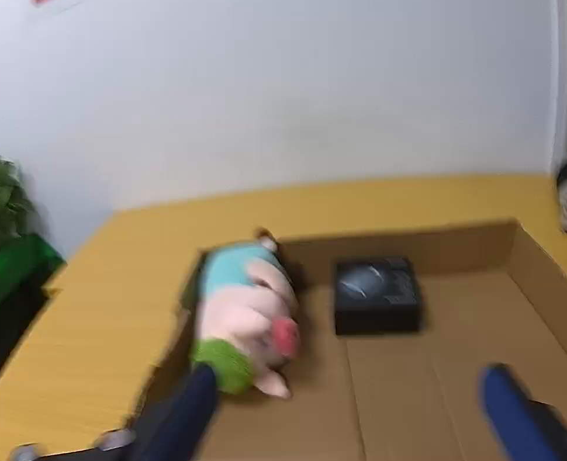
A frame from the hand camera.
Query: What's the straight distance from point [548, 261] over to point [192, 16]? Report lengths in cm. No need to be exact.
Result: Roughly 90 centimetres.
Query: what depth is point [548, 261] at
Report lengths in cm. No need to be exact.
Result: Maybe 35 centimetres.
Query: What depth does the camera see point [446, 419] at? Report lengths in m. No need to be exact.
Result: The camera is 0.27 metres from point [446, 419].
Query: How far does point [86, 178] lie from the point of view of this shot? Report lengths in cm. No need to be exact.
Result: 94 centimetres or so.
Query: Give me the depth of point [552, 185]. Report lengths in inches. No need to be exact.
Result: Maybe 31 inches.
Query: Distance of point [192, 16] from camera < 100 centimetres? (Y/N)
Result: Y
